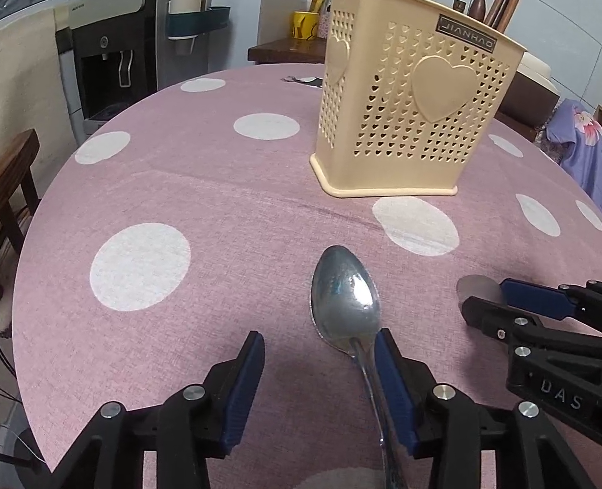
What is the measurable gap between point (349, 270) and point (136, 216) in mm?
152

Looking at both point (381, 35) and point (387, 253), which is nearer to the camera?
point (381, 35)

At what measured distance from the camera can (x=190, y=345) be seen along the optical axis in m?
0.130

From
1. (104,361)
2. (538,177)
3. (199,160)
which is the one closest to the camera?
(104,361)

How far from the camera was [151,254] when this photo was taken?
0.166 m

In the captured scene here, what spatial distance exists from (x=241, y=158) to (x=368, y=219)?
0.121 m

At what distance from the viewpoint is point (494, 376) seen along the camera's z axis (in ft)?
0.420

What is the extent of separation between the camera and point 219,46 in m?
0.718

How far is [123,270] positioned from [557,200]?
489mm

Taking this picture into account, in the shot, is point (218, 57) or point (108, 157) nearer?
point (108, 157)

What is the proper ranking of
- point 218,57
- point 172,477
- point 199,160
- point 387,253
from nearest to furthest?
point 172,477 < point 387,253 < point 199,160 < point 218,57

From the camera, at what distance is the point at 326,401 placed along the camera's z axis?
0.119 meters

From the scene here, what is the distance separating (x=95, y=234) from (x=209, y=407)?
0.166 m

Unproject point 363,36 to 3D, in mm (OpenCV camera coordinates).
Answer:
(32, -117, 132)

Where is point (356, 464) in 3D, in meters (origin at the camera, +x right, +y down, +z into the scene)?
(0.023, 0.094, 0.099)

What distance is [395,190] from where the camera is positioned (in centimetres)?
22.7

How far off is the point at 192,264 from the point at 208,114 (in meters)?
0.224

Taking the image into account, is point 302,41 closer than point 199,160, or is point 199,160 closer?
point 199,160

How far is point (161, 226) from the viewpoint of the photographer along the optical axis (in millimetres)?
182

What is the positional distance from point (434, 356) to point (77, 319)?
0.200 meters

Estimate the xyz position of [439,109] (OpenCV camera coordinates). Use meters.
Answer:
(0.093, -0.095, 0.171)

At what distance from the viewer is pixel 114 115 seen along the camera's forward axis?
68.3 cm

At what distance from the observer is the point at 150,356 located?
0.405 feet
